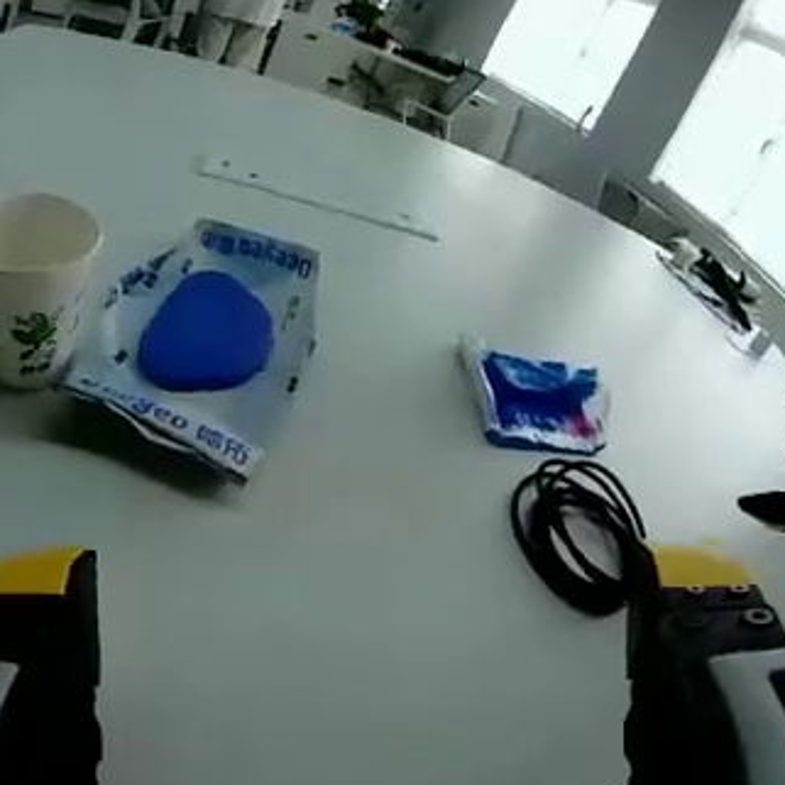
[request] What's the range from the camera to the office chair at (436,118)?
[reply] 3008 millimetres.
